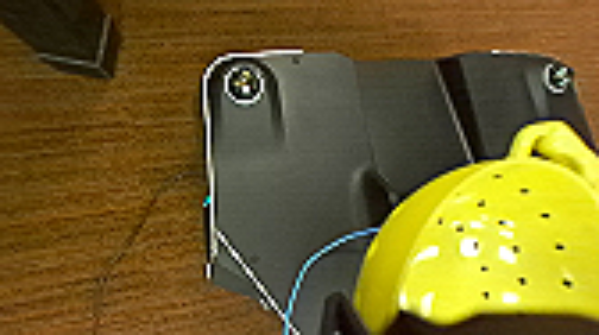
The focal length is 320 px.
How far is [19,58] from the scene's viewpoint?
0.662m

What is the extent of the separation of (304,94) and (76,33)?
0.473 metres

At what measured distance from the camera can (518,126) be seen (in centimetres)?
53.8

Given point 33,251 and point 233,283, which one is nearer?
point 233,283

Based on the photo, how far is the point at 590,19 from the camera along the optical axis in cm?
92.3

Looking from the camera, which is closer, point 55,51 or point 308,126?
point 308,126

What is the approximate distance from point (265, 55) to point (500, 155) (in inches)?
15.81

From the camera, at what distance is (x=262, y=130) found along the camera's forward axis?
1.457ft

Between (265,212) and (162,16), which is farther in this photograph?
(162,16)

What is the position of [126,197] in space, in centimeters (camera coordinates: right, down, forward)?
(-35.7, 6.2, 66.7)

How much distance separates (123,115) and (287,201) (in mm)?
463

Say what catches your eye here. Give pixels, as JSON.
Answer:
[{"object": "yellow bowl", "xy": [486, 254]}]

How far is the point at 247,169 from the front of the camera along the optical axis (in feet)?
1.403

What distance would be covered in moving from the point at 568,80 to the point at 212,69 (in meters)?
0.609

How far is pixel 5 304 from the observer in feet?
1.913

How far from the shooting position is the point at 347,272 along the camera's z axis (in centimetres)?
41.3

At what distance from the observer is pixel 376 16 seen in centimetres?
79.2

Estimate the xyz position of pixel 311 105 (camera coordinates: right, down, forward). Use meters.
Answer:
(0.018, -0.090, 0.467)
